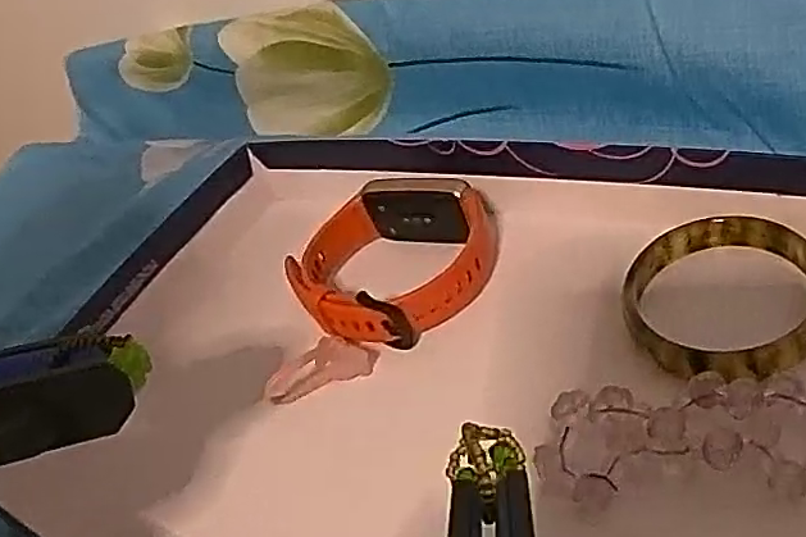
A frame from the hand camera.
<question>Would the orange watch turn out too wide for fingers spreading to 36 millimetres? Reply YES or NO.</question>
<answer>YES.</answer>
<question>On screen, relative to the orange watch, is the pink charm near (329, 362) up or down?</question>
<answer>Down.</answer>
